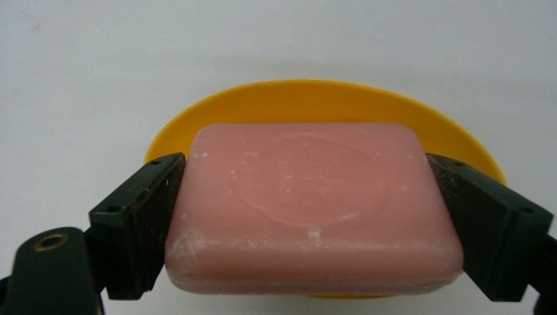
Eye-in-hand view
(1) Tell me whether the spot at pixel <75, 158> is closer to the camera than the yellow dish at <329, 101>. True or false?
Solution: False.
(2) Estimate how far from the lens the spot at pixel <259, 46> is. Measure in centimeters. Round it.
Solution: ~18 cm.
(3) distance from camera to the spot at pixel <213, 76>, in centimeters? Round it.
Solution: ~18 cm.
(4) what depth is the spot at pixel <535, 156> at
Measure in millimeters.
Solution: ~147 mm.
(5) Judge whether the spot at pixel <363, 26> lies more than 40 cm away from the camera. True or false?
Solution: False.
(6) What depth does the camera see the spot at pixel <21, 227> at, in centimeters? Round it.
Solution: ~17 cm.
